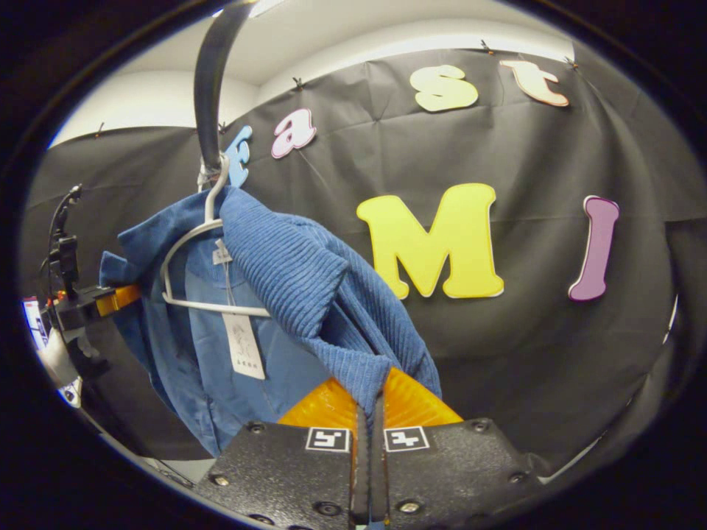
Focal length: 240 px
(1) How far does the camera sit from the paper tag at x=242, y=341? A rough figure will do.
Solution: 23 cm
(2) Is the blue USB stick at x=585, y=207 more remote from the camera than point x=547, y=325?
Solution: I can't spot any blue USB stick.
